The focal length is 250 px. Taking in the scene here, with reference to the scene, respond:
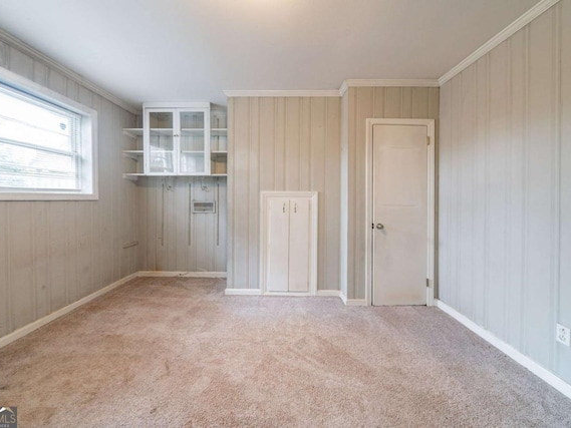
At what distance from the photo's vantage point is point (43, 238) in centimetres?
230

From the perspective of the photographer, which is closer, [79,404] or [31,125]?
[79,404]

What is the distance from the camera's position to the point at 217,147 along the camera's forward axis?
372 cm

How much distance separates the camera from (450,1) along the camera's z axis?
68.2 inches

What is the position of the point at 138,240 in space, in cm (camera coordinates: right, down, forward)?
(-230, 41, 383)

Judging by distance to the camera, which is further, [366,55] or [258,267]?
[258,267]

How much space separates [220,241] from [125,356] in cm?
216

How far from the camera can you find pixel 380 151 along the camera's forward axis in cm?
288

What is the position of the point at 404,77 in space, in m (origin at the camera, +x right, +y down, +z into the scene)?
(1.27, -1.46, 2.77)

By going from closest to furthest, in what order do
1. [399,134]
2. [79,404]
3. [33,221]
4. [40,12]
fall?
1. [79,404]
2. [40,12]
3. [33,221]
4. [399,134]

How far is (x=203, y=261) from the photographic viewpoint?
3905 mm

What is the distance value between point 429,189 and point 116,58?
3463 millimetres

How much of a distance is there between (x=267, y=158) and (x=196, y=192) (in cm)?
142

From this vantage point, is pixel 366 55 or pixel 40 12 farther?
pixel 366 55

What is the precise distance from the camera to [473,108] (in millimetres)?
2412

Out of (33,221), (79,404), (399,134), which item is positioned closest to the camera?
(79,404)

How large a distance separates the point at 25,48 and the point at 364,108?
323cm

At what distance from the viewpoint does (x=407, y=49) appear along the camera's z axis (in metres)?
2.28

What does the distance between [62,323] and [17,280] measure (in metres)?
0.57

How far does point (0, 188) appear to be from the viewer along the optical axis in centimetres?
200

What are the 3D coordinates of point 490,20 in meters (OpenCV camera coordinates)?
(1.50, -1.43, 1.93)

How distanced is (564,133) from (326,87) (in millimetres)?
2078

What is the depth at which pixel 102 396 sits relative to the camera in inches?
57.6
